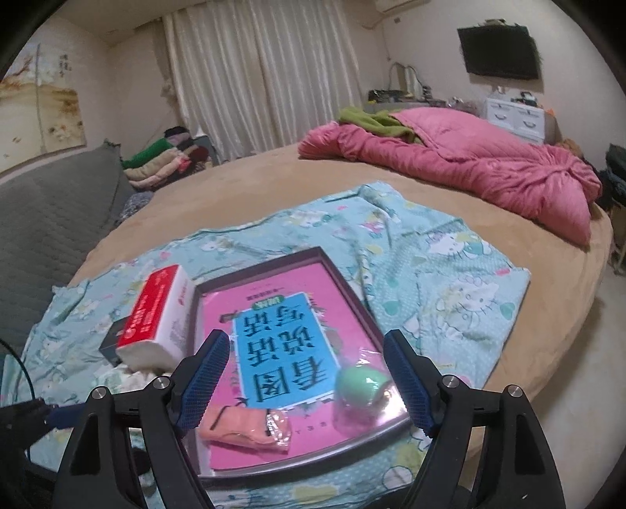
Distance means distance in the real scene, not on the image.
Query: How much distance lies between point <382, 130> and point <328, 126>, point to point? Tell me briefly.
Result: Straight-line distance, point <382, 130> to point <328, 126>: 31 centimetres.
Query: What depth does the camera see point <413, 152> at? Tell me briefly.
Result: Looking through the camera, point <413, 152> is about 67 centimetres away.
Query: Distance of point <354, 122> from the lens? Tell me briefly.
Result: In camera coordinates, point <354, 122> has a depth of 91 centimetres.
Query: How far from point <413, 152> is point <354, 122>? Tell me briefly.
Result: Point <354, 122> and point <413, 152> are 38 centimetres apart.
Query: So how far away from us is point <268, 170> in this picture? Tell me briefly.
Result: The distance from the camera to point <268, 170> is 108 centimetres.
